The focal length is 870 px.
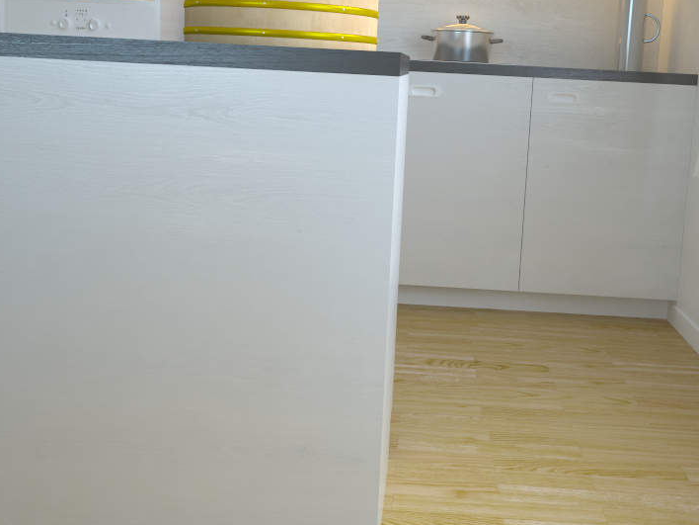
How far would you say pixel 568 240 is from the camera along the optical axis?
326cm

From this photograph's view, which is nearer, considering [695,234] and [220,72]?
[220,72]

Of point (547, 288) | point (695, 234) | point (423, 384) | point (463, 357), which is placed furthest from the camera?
point (547, 288)

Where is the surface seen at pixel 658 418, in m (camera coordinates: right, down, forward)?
(0.85, 0.43, 2.42)

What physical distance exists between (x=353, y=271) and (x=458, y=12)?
2471 millimetres

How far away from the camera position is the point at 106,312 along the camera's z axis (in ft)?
5.14

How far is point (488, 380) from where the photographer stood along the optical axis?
8.76 ft

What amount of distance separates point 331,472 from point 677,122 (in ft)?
7.09

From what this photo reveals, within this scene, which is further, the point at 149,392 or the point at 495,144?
the point at 495,144

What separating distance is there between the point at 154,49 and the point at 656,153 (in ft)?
7.37

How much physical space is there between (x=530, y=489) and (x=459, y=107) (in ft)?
5.28

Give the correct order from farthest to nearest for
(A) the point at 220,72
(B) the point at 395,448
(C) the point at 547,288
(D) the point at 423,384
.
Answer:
(C) the point at 547,288 > (D) the point at 423,384 > (B) the point at 395,448 > (A) the point at 220,72

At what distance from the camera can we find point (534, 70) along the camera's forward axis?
10.3ft

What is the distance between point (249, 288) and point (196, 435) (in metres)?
0.29

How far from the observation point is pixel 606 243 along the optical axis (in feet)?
10.7

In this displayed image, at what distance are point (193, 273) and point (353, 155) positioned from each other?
0.35 meters

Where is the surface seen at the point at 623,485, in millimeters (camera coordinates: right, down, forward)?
(629, 510, 2030)

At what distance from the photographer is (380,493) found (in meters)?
1.69

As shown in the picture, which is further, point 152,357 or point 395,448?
point 395,448

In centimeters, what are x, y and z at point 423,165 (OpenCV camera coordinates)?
(28, -36, 325)

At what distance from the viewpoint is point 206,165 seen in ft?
4.90

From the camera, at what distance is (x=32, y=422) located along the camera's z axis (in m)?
1.62

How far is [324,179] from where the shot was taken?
1.48 metres
